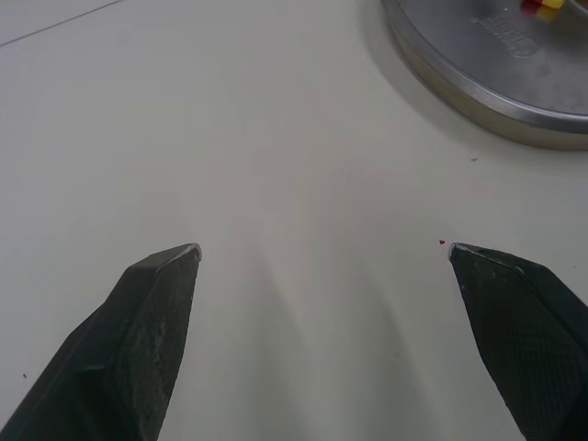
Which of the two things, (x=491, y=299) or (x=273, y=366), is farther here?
(x=273, y=366)

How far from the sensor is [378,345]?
0.119 metres

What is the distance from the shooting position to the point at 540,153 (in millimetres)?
147

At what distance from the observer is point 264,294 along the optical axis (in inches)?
5.15

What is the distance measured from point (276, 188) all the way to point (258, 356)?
6.5cm

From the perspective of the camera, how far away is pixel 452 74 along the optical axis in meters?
0.153

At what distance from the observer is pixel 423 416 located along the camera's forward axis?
109 millimetres

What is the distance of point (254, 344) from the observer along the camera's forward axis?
12.3cm

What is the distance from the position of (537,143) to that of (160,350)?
0.530ft

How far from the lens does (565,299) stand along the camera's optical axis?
6.5 centimetres

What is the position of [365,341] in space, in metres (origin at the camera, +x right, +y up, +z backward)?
(0.023, -0.041, -0.120)

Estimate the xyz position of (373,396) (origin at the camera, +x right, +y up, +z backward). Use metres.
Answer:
(0.024, -0.056, -0.113)

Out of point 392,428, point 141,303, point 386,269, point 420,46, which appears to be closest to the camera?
point 141,303

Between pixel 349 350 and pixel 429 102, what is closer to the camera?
pixel 349 350

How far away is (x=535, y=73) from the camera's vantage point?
0.158 m

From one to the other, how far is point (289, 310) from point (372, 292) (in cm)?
3.0

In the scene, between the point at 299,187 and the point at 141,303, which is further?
the point at 299,187

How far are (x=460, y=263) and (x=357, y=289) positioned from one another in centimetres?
4.1

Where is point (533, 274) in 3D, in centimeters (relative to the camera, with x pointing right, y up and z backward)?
(4.8, -1.1, -7.2)

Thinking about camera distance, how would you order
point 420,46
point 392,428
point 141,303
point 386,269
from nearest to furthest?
point 141,303, point 392,428, point 386,269, point 420,46

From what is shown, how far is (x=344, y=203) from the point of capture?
14.3 centimetres

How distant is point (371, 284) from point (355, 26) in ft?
0.445
